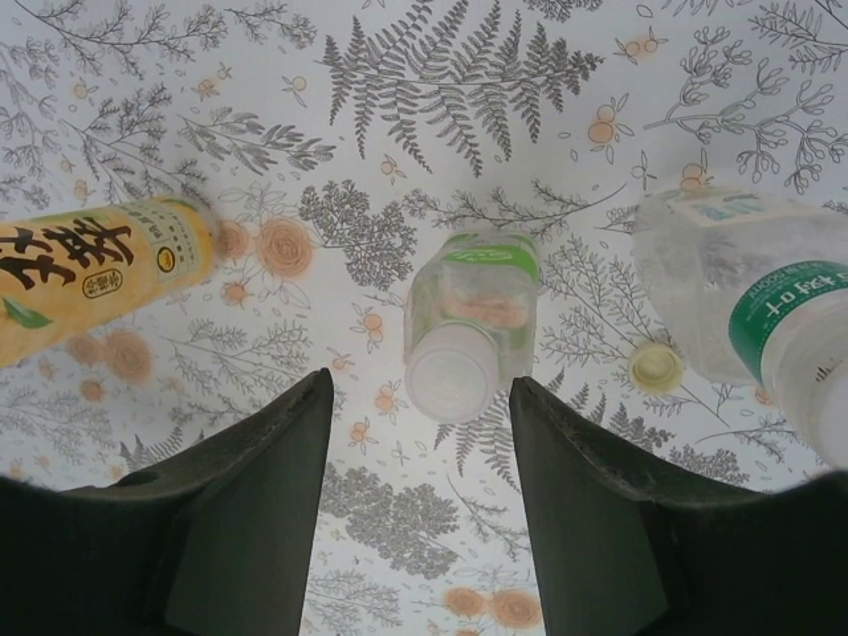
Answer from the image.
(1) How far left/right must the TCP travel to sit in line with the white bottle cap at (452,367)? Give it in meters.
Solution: 0.010m right
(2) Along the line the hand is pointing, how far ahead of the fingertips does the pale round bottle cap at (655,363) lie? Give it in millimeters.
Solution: about 104mm
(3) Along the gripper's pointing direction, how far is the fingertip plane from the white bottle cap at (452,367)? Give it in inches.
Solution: about 0.8in
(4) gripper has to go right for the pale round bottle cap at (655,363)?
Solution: yes
